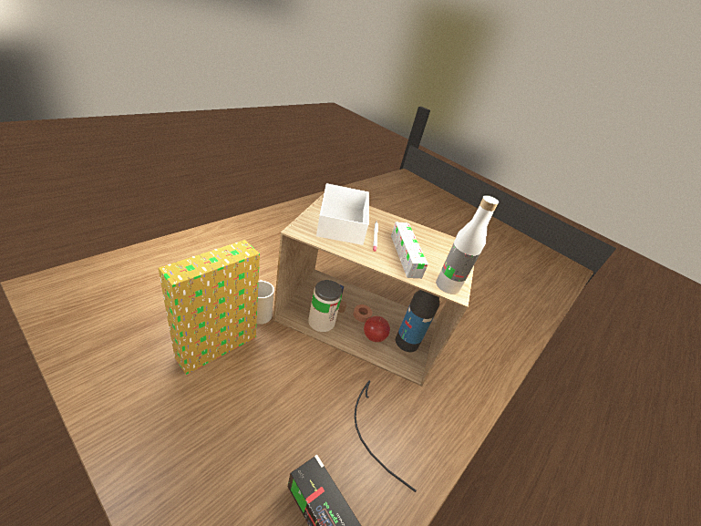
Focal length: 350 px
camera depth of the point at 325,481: 68.5 centimetres
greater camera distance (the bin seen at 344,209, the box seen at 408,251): the bin
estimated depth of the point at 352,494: 73.9 centimetres
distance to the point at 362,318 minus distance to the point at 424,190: -90.5 centimetres
